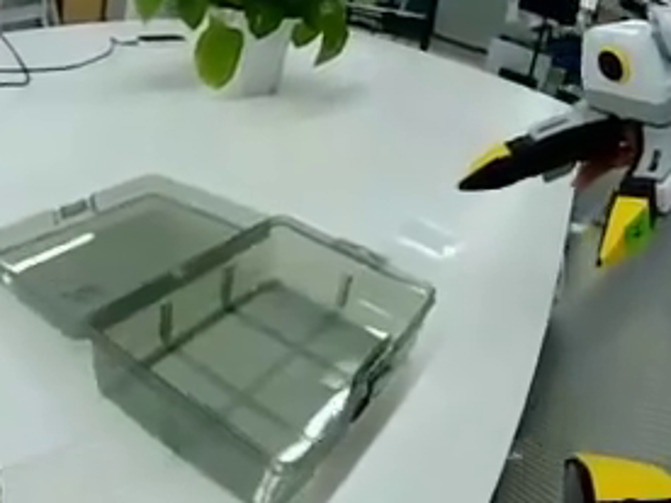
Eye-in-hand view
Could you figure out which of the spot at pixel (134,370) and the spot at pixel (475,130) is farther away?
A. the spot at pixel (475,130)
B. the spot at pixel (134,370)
A.
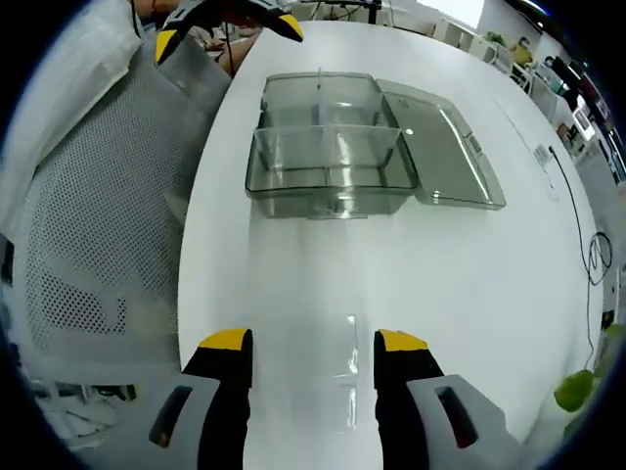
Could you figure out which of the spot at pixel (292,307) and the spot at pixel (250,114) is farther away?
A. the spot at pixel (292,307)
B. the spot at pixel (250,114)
B.
